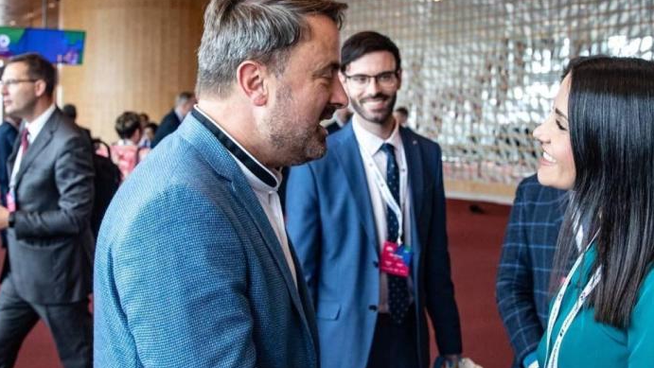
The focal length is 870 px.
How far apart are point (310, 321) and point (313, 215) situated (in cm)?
131

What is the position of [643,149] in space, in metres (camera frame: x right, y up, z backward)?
(0.50, 0.05, -1.41)

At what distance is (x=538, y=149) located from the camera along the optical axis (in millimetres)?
13831

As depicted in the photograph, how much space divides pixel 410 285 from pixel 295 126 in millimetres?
1557

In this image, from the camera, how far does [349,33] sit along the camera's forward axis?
57.3 ft

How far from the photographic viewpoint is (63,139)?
3486mm

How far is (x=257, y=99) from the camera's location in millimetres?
1456

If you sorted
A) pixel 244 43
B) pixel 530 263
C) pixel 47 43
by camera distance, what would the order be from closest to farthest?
pixel 244 43 → pixel 530 263 → pixel 47 43

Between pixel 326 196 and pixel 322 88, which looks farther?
pixel 326 196

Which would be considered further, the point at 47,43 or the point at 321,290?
the point at 47,43

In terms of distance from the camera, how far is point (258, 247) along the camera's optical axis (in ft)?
4.47

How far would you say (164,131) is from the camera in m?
6.79

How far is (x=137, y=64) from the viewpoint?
747 inches

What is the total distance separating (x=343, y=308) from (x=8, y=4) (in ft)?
73.0

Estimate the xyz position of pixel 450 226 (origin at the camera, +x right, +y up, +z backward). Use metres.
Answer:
(1.75, -0.61, -12.46)

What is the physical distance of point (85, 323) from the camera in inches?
142

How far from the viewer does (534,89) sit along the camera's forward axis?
14.0 metres

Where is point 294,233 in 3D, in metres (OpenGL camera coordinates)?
(-0.10, -0.16, -2.82)

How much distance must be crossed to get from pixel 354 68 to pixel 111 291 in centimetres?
178

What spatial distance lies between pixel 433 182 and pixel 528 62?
1153 cm

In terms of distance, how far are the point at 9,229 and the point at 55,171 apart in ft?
1.00

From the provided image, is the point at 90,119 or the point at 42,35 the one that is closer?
the point at 42,35

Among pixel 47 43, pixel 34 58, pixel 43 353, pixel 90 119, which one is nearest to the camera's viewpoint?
pixel 34 58
